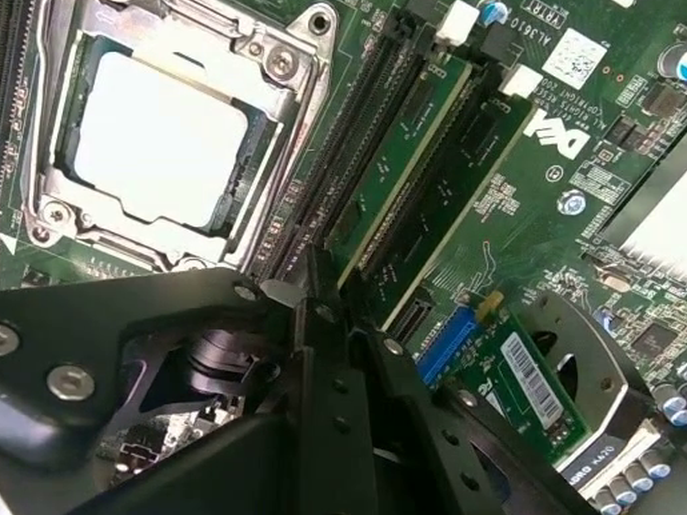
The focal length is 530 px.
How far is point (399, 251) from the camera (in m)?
0.159
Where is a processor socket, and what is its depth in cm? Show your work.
Pixel: (184, 107)
Endpoints: (38, 114), (302, 144)
Apparent span = sqrt((302 - 38)^2 + (144 - 114)^2) = 266 px
True span ≈ 7.7 cm
Distance from the camera = focal length * true span / apparent span = 530 * 7.7 / 266 = 15.3 cm
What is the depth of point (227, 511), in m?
0.069
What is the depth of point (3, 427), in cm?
6.9
